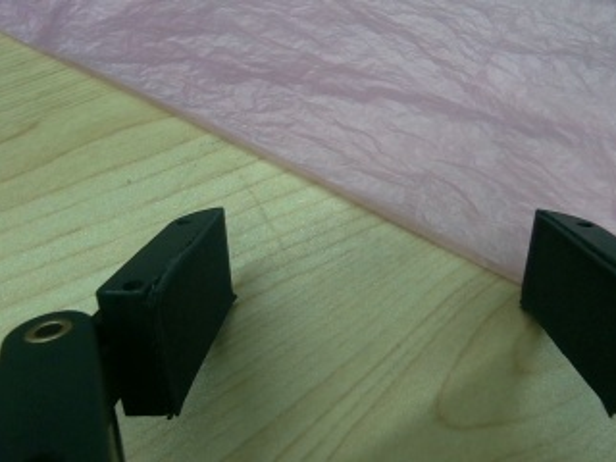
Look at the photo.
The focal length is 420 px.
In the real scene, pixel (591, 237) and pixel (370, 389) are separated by 5.6 centimeters, point to point.
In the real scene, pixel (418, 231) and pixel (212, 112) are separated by 7.4 centimeters, point to point.
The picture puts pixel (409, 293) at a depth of 10.3 centimeters.
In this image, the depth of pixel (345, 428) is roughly 9.1 centimeters.
